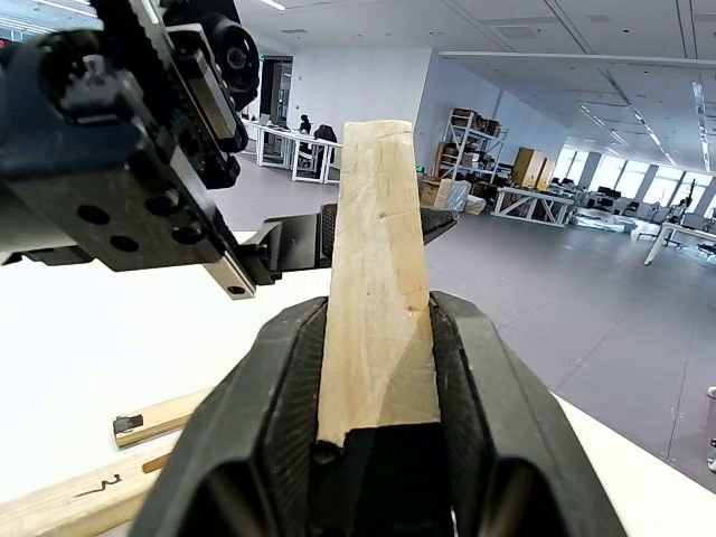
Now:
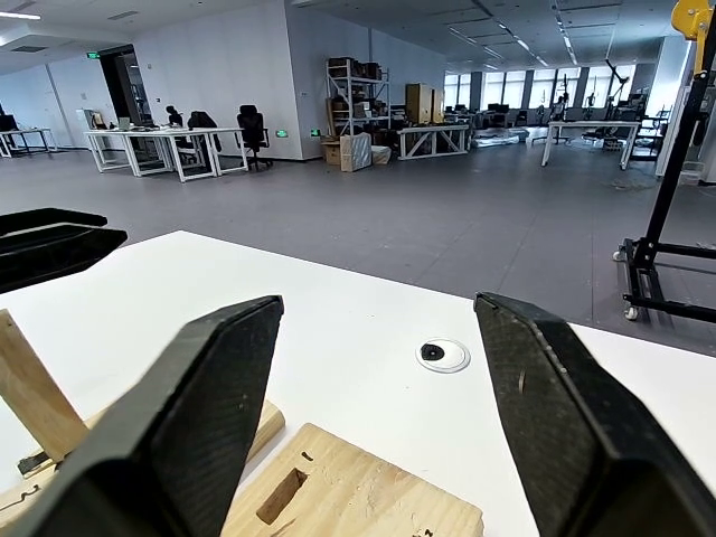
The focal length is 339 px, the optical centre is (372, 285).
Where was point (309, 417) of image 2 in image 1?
hidden
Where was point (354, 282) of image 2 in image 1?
hidden
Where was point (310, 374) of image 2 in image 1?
hidden
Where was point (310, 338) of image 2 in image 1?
hidden
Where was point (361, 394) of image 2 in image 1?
hidden
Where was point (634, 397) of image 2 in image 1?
on the gripper
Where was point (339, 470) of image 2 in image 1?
out of view
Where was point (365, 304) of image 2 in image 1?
hidden
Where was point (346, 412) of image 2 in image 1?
hidden
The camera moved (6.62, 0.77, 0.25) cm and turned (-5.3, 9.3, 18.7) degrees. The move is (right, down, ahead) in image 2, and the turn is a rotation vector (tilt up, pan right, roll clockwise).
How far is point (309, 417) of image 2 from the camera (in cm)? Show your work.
Same point in image 1: hidden, so can't triangulate
Estimated depth ≈ 29.8 cm
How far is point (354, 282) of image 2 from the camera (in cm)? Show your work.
Same point in image 1: hidden, so can't triangulate
Estimated depth ≈ 53.0 cm
